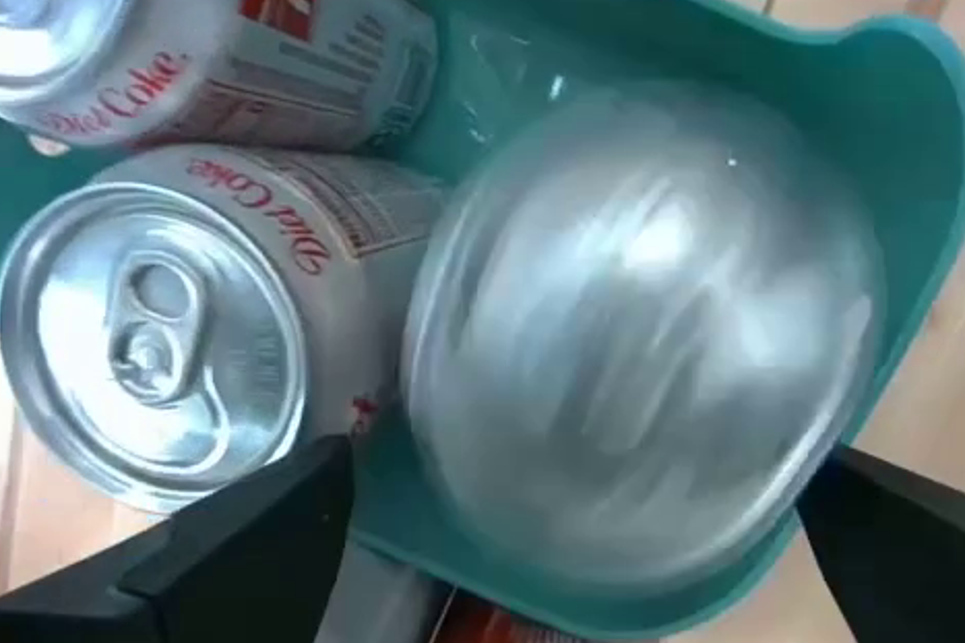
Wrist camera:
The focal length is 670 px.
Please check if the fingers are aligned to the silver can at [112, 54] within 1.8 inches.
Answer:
no
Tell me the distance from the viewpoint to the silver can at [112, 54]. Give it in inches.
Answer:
About 3.7 inches.
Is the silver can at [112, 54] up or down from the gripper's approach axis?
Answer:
Up.
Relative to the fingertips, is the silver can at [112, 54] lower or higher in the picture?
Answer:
Higher.
